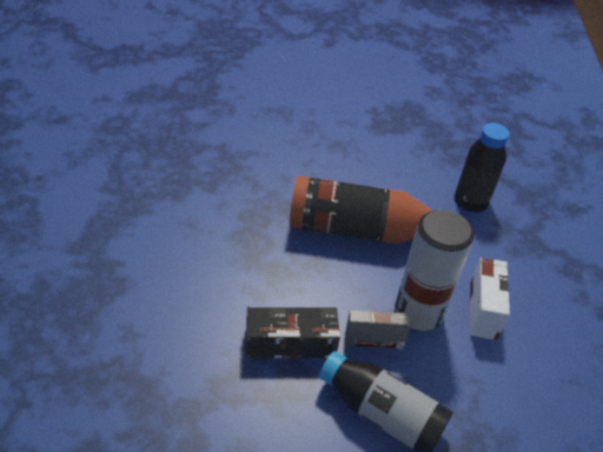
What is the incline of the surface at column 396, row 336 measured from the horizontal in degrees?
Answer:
90 degrees
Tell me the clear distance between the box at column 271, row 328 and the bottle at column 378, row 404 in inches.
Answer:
0.4 inches
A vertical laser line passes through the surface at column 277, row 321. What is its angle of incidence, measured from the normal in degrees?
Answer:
0 degrees
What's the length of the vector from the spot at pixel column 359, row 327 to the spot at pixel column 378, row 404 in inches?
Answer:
3.5 inches
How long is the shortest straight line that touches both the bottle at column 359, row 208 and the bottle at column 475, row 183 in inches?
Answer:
2.2 inches
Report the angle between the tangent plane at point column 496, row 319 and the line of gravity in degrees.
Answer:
0 degrees
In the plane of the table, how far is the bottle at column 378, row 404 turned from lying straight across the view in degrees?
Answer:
34 degrees
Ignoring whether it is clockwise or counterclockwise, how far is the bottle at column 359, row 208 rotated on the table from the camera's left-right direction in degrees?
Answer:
8 degrees
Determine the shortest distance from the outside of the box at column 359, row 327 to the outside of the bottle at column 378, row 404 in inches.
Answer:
1.1 inches
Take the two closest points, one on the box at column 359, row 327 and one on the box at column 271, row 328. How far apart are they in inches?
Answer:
0.4 inches
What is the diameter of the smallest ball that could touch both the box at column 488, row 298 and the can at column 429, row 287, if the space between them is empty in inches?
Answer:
1.2 inches
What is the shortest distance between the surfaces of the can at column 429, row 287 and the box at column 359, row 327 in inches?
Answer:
0.5 inches
